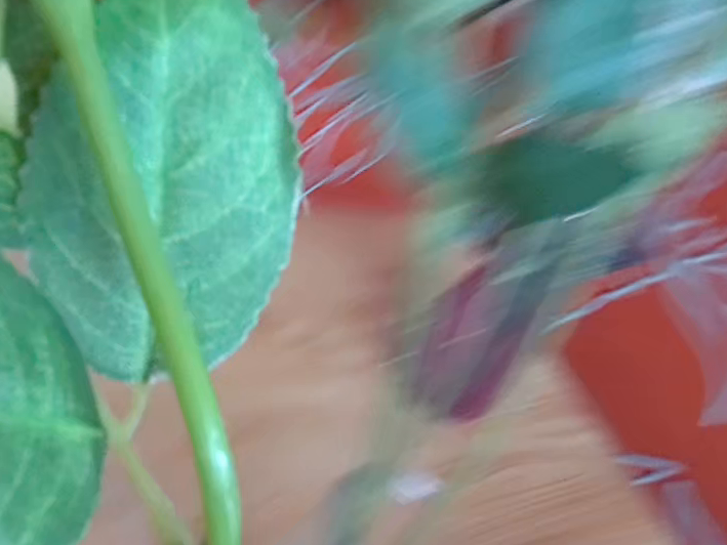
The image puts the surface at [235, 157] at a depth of 92 mm.
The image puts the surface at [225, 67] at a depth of 90 mm.
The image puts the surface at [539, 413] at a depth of 770 mm.
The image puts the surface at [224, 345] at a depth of 98 mm.
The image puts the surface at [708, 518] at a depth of 799 mm.
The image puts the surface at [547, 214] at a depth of 253 mm.
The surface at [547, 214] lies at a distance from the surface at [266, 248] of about 171 mm.
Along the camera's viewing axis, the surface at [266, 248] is 99 mm out.
